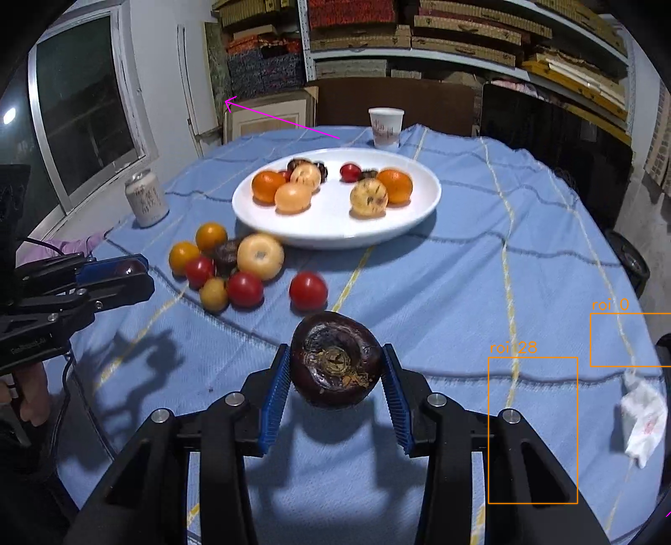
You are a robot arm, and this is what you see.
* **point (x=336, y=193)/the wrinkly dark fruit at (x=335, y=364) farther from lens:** point (x=336, y=193)
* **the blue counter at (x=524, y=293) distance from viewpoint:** 0.198 m
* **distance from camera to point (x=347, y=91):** 1.078 m
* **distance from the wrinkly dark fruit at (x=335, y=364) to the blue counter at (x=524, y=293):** 0.201 m
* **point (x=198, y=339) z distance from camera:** 0.194 m
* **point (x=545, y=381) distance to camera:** 0.136 m
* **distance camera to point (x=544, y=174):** 0.375 m
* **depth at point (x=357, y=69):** 1.012 m
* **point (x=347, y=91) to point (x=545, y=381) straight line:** 1.451 m
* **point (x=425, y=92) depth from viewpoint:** 0.957 m
